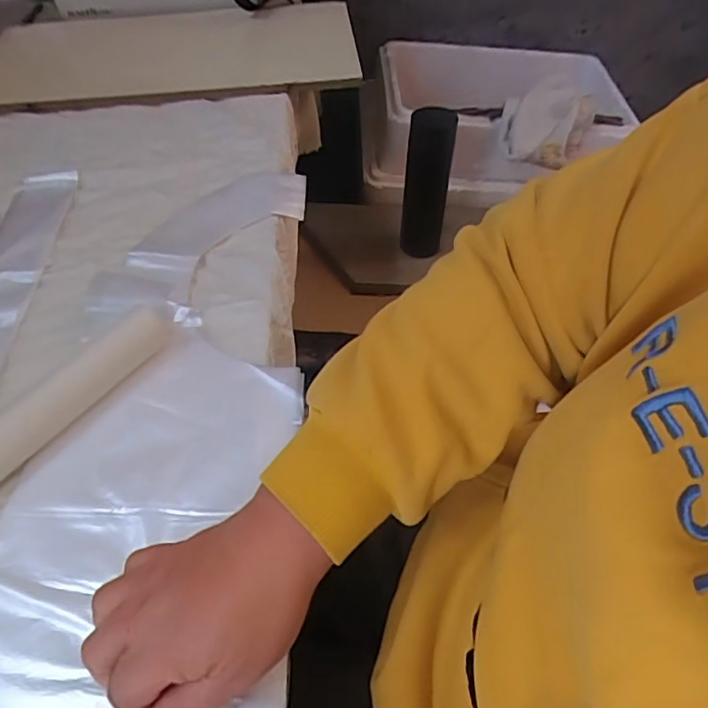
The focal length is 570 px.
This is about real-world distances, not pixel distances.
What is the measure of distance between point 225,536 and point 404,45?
0.939 m

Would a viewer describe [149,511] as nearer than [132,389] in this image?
Yes

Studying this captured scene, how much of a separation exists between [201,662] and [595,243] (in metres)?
0.280

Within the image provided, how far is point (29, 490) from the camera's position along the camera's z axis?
0.395m

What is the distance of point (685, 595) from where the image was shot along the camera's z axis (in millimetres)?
177

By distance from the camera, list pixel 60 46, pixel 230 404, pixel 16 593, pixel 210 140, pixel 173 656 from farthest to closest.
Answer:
pixel 60 46 → pixel 210 140 → pixel 230 404 → pixel 16 593 → pixel 173 656

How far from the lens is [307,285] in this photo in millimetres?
796

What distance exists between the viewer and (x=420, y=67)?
3.383 feet

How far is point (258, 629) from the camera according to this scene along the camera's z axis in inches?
11.00

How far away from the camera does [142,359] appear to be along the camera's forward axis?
0.459 meters

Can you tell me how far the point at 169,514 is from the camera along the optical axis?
1.256ft

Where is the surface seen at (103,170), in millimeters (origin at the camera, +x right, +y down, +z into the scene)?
(-264, -194, 597)

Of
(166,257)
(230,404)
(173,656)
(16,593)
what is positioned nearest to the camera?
(173,656)

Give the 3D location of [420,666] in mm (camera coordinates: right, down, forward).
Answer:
(41, 192, 347)

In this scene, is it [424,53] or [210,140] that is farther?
[424,53]

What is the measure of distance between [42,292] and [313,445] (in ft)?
1.118

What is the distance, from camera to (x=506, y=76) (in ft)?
3.511

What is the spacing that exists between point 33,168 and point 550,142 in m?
0.704

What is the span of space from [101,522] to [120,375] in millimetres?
120

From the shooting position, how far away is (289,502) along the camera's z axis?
0.981 ft

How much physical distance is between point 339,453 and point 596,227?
0.171m

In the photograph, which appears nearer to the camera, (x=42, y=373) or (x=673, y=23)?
(x=42, y=373)

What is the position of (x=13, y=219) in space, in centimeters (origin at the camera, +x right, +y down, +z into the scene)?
(-33.9, -13.5, 56.5)
